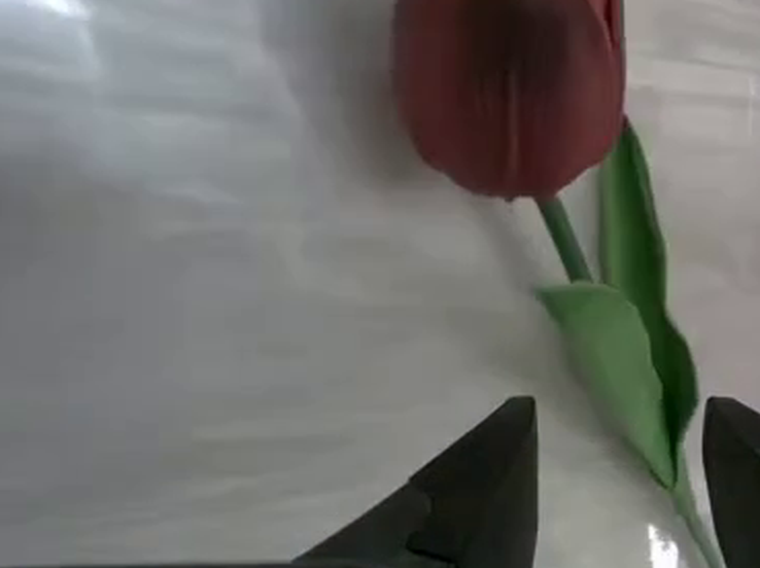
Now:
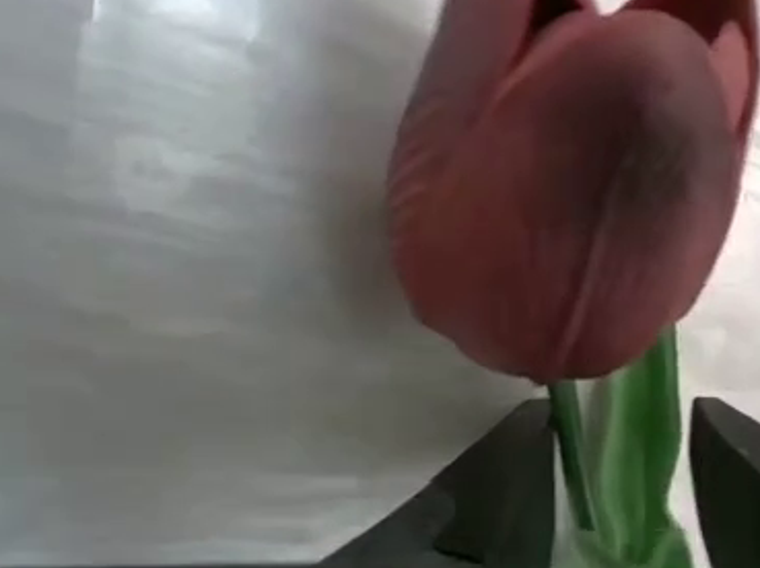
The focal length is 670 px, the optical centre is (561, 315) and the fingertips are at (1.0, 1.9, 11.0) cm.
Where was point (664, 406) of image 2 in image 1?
[649, 224]
